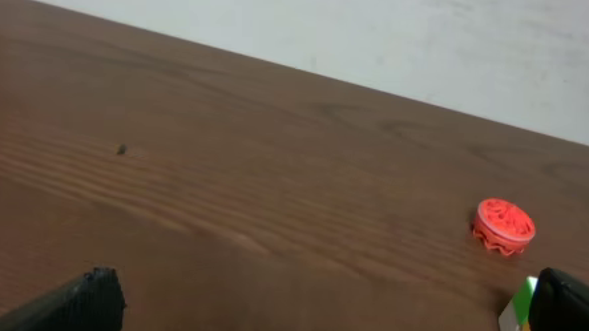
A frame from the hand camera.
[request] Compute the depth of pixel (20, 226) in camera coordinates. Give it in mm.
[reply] 310 millimeters
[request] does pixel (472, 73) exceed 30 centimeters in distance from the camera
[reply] Yep
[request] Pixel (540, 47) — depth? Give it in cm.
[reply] 52.8 centimeters
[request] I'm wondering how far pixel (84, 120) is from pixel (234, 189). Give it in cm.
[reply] 16.8 centimeters
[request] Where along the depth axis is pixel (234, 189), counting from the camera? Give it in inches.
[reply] 15.0 inches
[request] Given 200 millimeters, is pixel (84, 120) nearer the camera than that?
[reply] Nope
